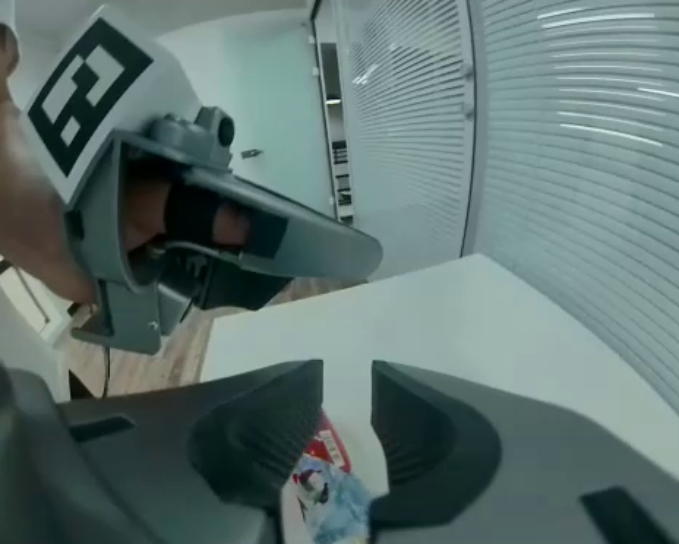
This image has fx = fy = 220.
depth from camera for point column 177, row 211
Give it in centimeters. Roughly is fine. Write numbers in words. Answer: Eight centimetres
Please estimate how far point column 289, row 78 lies from point column 552, row 196. Give it in centimeters. Roughly is fine. Write numbers in words. Answer: Two hundred twenty-eight centimetres
How far apart, point to point, are point column 498, row 198 and point column 373, row 297? Give it in centimeters. Roughly is fine. Write numbers in words. Answer: Thirty-eight centimetres
